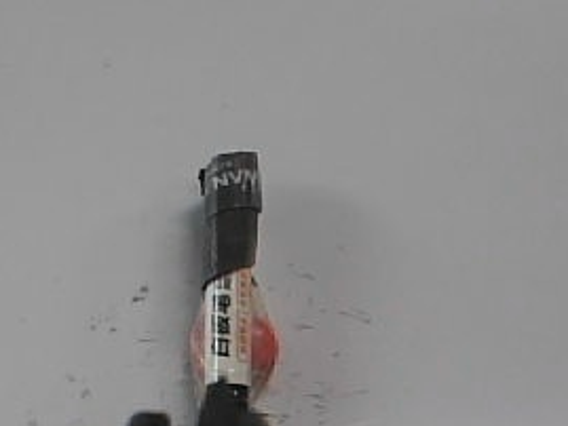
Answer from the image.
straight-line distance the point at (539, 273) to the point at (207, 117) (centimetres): 13.1
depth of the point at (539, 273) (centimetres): 36.9
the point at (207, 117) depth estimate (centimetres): 38.4
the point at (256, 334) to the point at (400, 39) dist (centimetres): 12.8
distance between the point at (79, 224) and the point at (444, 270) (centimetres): 13.1
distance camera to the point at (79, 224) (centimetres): 37.1
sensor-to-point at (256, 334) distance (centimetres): 34.4
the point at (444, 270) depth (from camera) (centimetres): 36.9
